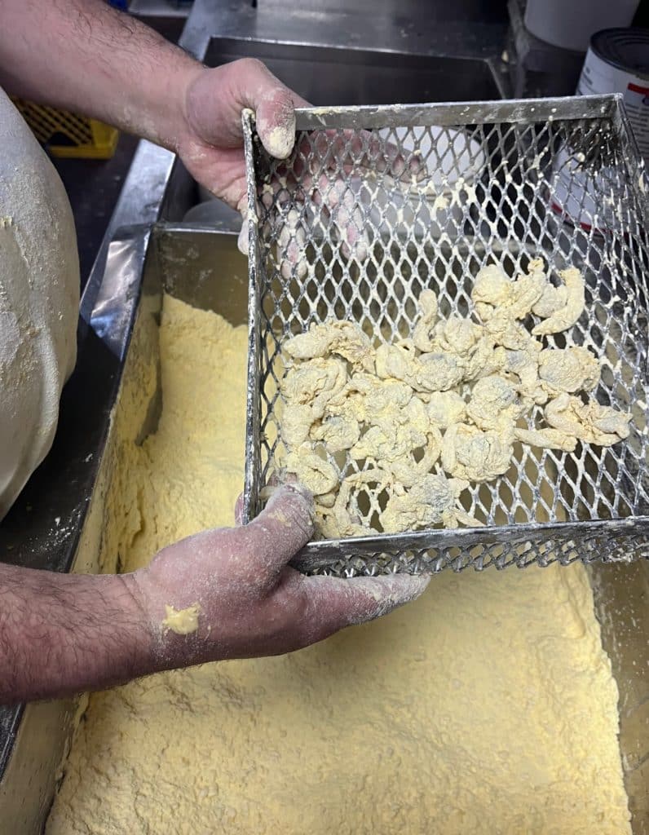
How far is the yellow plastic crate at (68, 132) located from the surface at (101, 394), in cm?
Roughly 78.9 cm in a straight line.

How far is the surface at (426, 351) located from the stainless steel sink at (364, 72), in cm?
Roughly 63.5 cm in a straight line.

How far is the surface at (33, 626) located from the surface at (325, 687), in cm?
Roughly 27.4 cm in a straight line.

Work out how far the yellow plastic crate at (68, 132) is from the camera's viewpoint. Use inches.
Roughly 54.6 in from the viewpoint.

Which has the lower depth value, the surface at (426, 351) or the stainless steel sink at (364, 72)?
The surface at (426, 351) is in front.

